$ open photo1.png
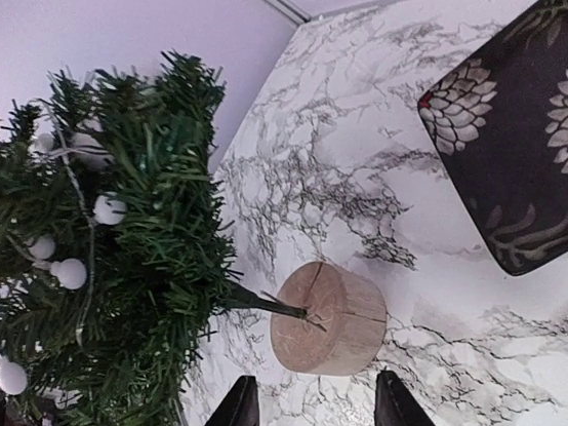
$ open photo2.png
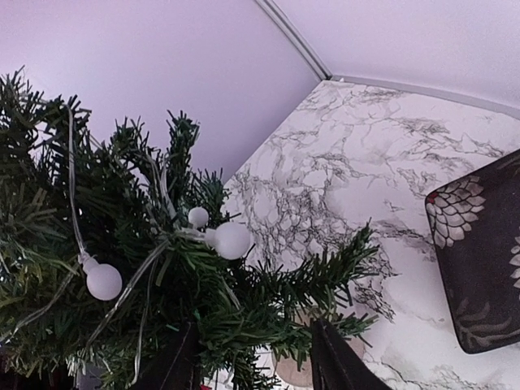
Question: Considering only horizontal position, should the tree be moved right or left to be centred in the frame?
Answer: right

